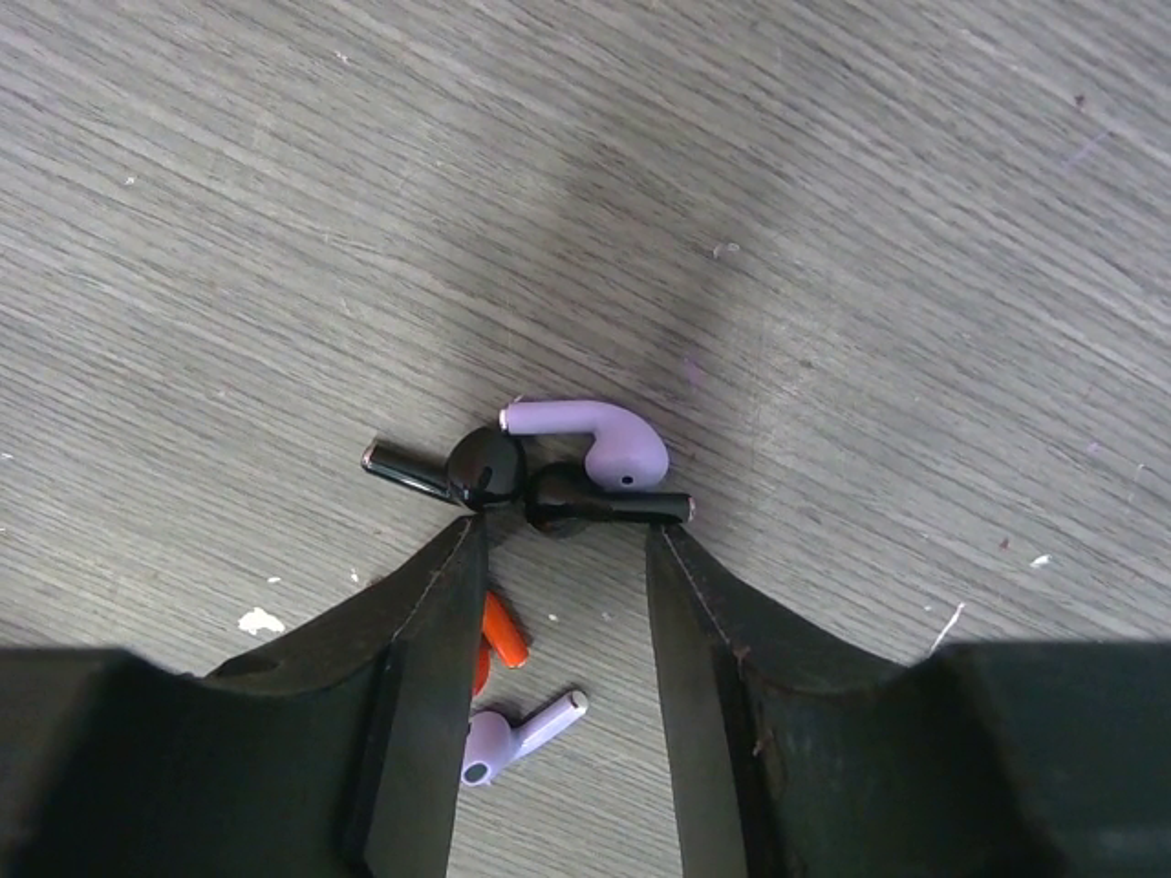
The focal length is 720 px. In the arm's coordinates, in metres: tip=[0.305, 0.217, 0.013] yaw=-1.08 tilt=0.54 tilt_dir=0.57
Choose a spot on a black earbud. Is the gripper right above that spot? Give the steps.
Black earbud: at (562, 502)
Spot straight below the gripper: (565, 533)
Gap right in the picture ~ 0.000 m
Gap up in the picture ~ 0.010 m
Picture right, in the arm's axes = (cos(yaw), sin(yaw)) = (cos(-1.08), sin(-1.08)) = (0.471, -0.882)
Picture up, in the arm's axes = (-sin(yaw), cos(yaw)) = (0.882, 0.471)
Move = gap right * picture right + gap up * picture up = 0.000 * (0.471, -0.882) + 0.010 * (0.882, 0.471) = (0.009, 0.005) m
New position = tip + move = (0.305, 0.217) + (0.009, 0.005) = (0.314, 0.222) m
Length of the move = sqrt(0.009**2 + 0.005**2) = 0.010 m
Lined up (within 0.02 m)? 0.010 < 0.02, so yes
